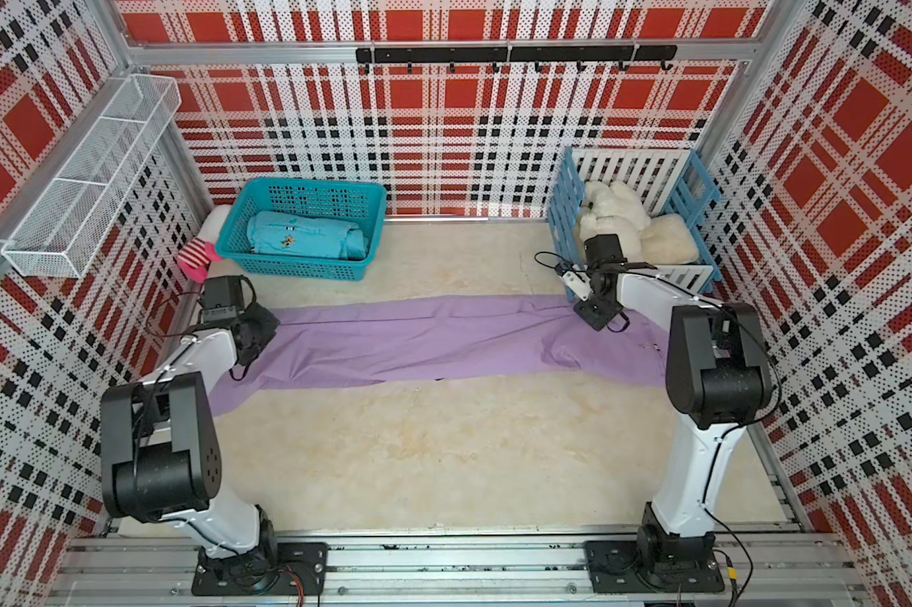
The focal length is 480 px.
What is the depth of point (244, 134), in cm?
109.5
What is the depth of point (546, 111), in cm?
105.5
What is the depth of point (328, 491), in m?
0.829
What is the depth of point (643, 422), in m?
0.912
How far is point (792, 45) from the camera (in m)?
0.866
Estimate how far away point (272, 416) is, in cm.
91.7
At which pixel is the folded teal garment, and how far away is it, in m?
(276, 231), 1.098 m
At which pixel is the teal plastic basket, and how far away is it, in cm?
(276, 228), 110.0 cm
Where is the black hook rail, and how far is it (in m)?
(625, 54), 0.906 m
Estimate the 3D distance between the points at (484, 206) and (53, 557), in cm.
109.1
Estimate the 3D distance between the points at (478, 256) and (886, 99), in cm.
74.3
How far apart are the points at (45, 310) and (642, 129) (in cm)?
118.1
